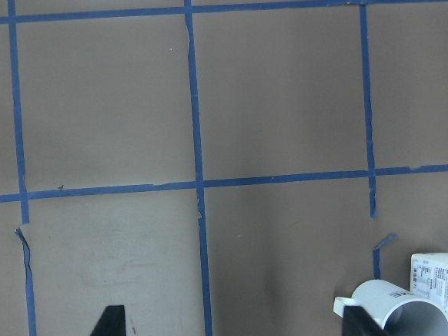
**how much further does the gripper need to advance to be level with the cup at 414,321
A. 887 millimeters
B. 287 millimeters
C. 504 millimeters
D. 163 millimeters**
B

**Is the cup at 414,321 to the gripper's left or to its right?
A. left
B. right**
B

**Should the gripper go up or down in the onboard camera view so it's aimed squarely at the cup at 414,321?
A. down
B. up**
A

